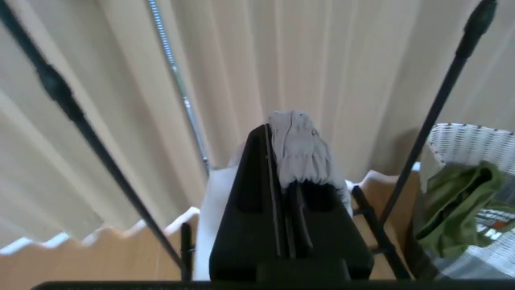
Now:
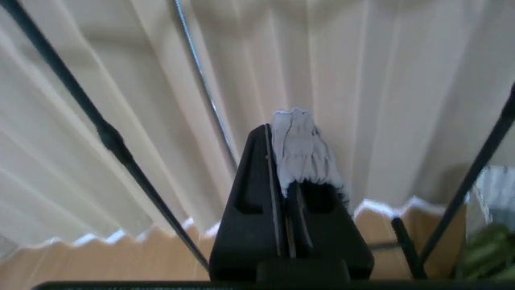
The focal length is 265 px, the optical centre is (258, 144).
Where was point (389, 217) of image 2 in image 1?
[350, 188]
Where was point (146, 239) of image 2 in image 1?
[96, 241]
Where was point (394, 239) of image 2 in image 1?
[356, 207]
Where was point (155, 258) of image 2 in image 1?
[109, 262]
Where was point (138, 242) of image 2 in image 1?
[86, 244]
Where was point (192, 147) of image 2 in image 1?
[149, 125]
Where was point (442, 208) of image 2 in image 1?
[396, 177]
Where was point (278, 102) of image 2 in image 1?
[243, 67]
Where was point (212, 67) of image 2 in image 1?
[173, 20]
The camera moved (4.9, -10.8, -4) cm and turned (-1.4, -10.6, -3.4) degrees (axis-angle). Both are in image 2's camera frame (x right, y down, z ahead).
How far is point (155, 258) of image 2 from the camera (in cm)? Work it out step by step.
In image 1: (109, 262)
Lens distortion: small
Corrected for the turn = (109, 262) rotated by (1.4, 10.6, 3.4) degrees = (163, 238)
Parallax in y = 238 - 258 = -20 px
Pixels from centre = 238 - 144 = 94 px
Depth = (focal length * move down - pixels from centre * move ahead) / parallax = (265 * (-10.8) - 94 * (-4)) / (-20) = (-2862 - (-376)) / (-20) = -2486 / (-20) = 124.3 cm
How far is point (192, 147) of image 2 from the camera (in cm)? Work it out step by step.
In image 1: (149, 125)
Lens distortion: small
Corrected for the turn = (149, 125) rotated by (1.4, 10.6, 3.4) degrees = (204, 115)
Parallax in y = 115 - 147 = -32 px
Pixels from centre = 115 - 144 = -29 px
Depth = (focal length * move down - pixels from centre * move ahead) / parallax = (265 * (-10.8) - (-29) * (-4)) / (-32) = (-2862 - 116) / (-32) = -2978 / (-32) = 93.1 cm
